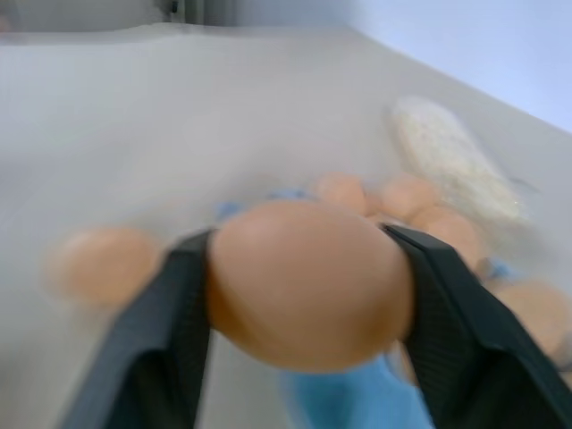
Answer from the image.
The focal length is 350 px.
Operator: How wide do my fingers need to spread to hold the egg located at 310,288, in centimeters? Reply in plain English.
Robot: Measured across, the egg located at 310,288 comes to 4.5 cm.
